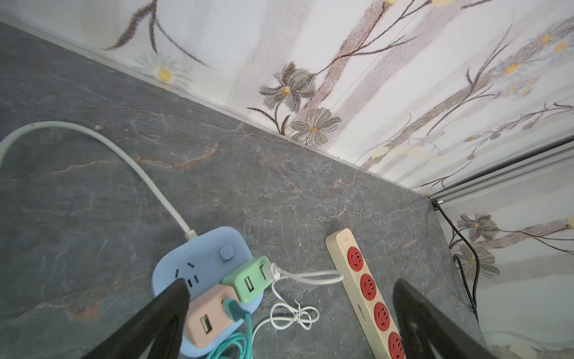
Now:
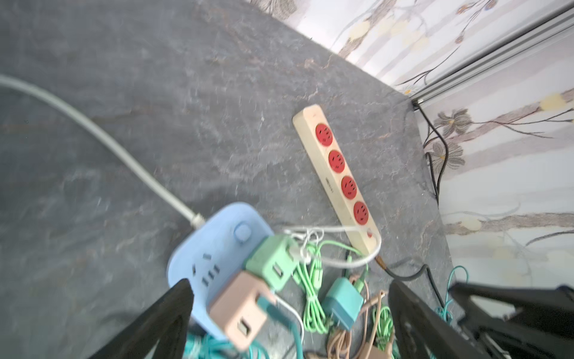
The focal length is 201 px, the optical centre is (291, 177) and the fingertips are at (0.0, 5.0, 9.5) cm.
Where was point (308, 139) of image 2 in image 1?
[341, 263]
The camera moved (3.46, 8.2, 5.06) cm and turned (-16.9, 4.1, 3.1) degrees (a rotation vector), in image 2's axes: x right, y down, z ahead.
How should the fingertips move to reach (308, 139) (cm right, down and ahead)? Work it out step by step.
Match in image 1: (341, 263)
Lens distortion: small, but non-square pixels can throw off triangulation
Estimated depth ≈ 31.4 cm
Right of the camera ≈ 2.7 cm
Down from the camera ≈ -5.5 cm
From the fingertips = (right, down, depth) − fingertips = (2.7, -5.5, 31.4) − (0.0, 5.0, 9.5) = (2.7, -10.5, 21.9) cm
Between the fingers? no
